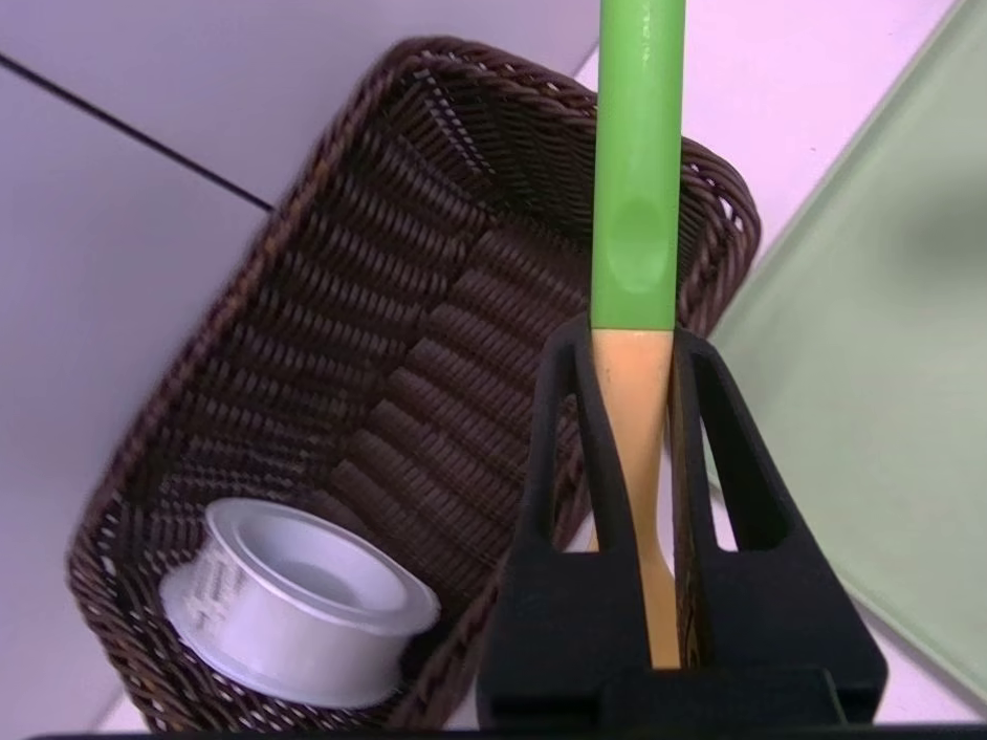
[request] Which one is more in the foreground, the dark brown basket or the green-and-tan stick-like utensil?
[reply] The green-and-tan stick-like utensil
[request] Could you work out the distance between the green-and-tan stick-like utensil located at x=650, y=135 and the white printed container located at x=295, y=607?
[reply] Approx. 21.4 centimeters
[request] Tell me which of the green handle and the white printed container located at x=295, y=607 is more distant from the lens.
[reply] The white printed container
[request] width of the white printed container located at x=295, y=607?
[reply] Approx. 9.2 centimeters
